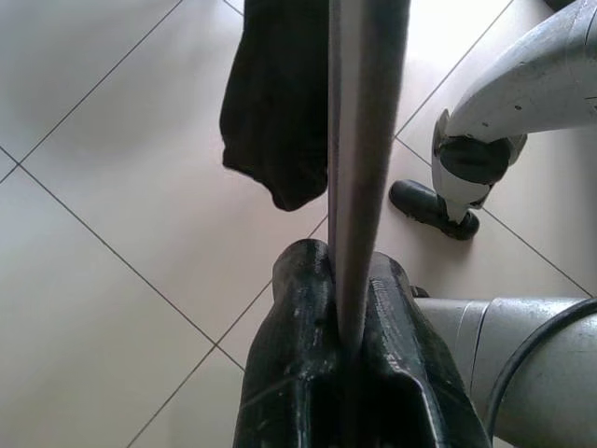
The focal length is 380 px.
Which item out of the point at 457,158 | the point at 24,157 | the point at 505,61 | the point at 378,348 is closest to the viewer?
the point at 378,348

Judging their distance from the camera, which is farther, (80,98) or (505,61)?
(80,98)

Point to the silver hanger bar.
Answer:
(359, 140)

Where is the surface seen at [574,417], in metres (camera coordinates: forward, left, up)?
(0.184, -0.135, -0.092)

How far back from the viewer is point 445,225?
768mm

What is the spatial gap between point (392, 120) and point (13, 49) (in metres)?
1.074

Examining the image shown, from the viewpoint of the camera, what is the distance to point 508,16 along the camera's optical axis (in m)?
0.869

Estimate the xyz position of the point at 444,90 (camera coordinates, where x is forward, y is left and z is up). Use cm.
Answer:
(83.5, -32.5, 31.6)

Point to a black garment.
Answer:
(275, 104)

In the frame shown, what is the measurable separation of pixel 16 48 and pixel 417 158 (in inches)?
36.17

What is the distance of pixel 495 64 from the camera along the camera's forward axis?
0.337 meters

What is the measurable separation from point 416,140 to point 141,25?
26.20 inches

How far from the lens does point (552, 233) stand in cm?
81.1

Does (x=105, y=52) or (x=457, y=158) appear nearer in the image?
(x=457, y=158)

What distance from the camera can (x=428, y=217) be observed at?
0.768 m

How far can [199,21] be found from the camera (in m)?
0.832

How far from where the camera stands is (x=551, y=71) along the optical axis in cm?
28.3

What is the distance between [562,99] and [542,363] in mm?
214

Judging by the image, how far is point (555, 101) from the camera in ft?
0.981

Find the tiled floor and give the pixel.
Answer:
(104, 215)
